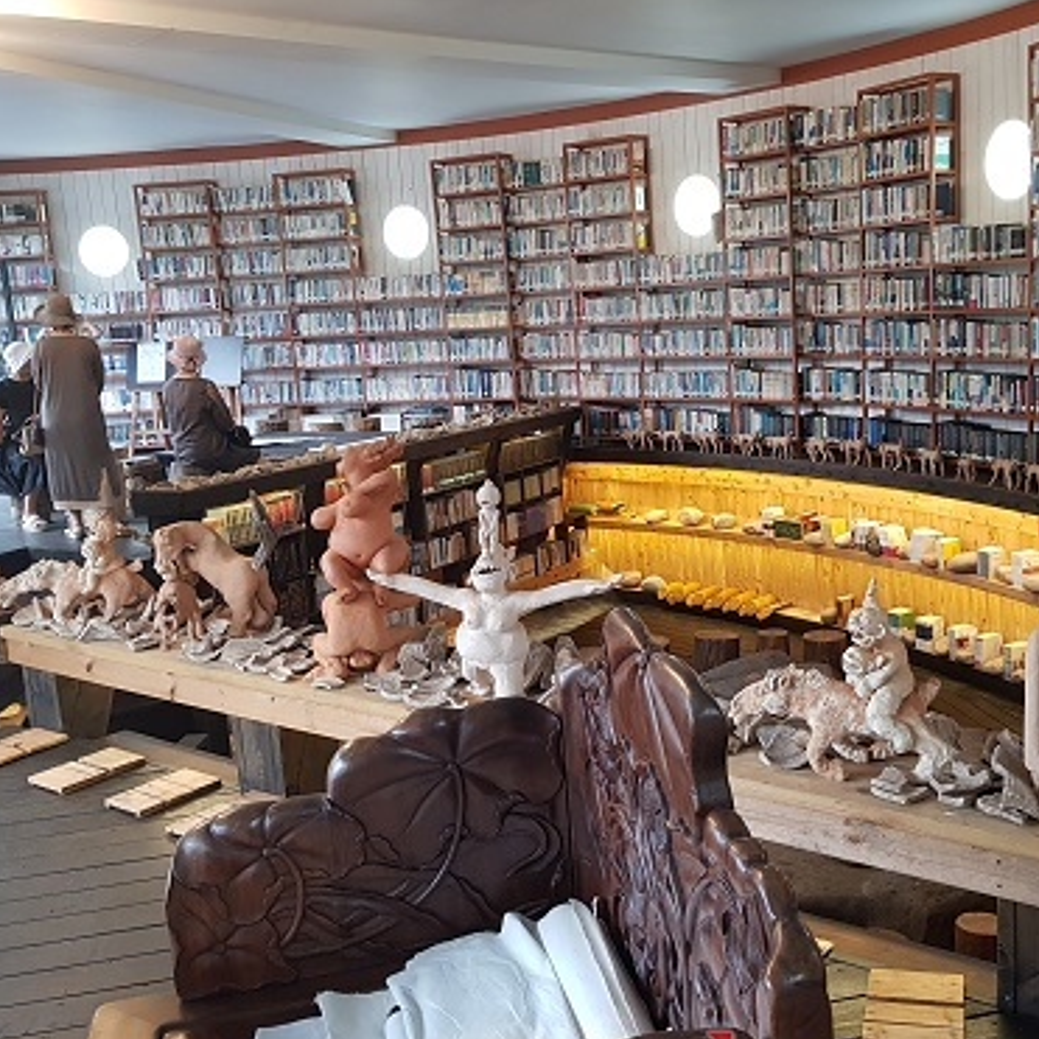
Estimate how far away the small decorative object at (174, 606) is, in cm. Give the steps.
Edges: (175, 573), (175, 647)
True size ≈ 25.4 cm
Size in pixels = 647 − 573 = 74 px
Focal length ≈ 1260 px
Depth = focal length × true size ÷ size in pixels = 1260 × 25.4 ÷ 74 = 432.5 cm
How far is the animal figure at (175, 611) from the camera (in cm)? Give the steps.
Edges: (175, 575), (175, 647)
True size ≈ 24.8 cm
Size in pixels = 647 − 575 = 72 px
Depth = focal length × true size ÷ size in pixels = 1260 × 24.8 ÷ 72 = 434.0 cm
